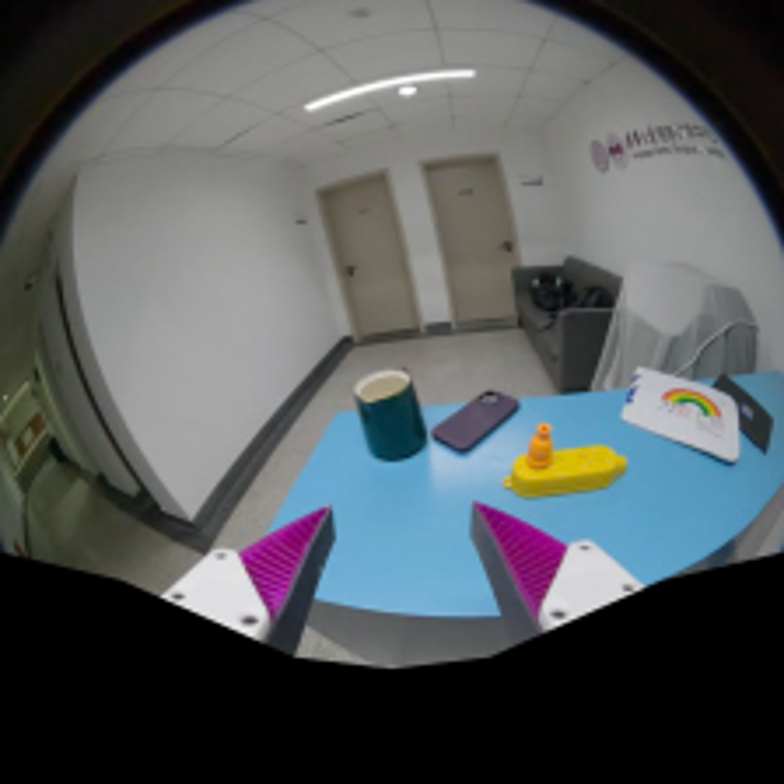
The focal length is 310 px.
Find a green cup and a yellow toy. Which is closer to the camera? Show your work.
Green cup: pixel (386, 411), depth ≈ 43.6 cm
Yellow toy: pixel (572, 463), depth ≈ 34.0 cm
Compare the depths: 34.0 < 43.6
Answer: yellow toy
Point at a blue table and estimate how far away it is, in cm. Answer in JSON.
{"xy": [421, 491], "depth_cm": 40.8}
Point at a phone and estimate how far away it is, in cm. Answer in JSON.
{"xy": [477, 421], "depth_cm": 50.1}
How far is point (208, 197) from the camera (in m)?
1.648
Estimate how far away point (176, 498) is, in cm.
134.4
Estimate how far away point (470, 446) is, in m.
0.457
